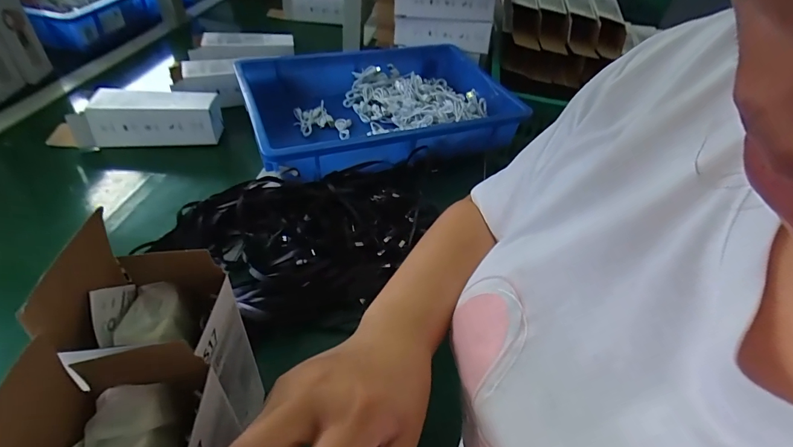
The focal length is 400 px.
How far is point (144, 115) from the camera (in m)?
0.59
